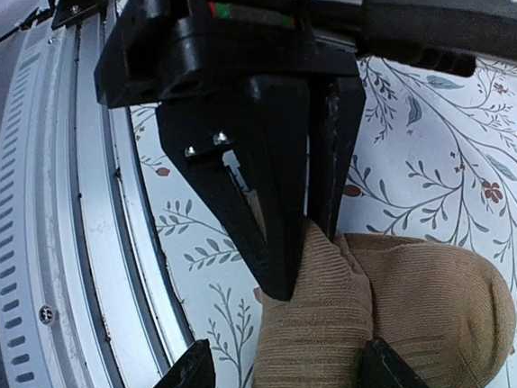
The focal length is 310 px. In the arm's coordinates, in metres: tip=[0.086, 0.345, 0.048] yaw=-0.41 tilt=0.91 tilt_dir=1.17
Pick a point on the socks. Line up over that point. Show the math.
Socks: at (309, 341)
Spot straight below the gripper: (288, 352)
Error right in the picture ~ 0.007 m
Error up in the picture ~ 0.004 m
Picture right, in the arm's axes = (cos(yaw), sin(yaw)) = (cos(-0.41), sin(-0.41)) = (0.917, -0.399)
Picture up, in the arm's axes = (-sin(yaw), cos(yaw)) = (0.399, 0.917)
Move = error right * picture right + error up * picture up = 0.007 * (0.917, -0.399) + 0.004 * (0.399, 0.917) = (0.008, 0.001) m
Goal = tip + move = (0.086, 0.345) + (0.008, 0.001) = (0.094, 0.346) m
Length of the move = sqrt(0.008**2 + 0.001**2) = 0.008 m
Already lined up (within 0.02 m)? 0.008 < 0.02, so yes
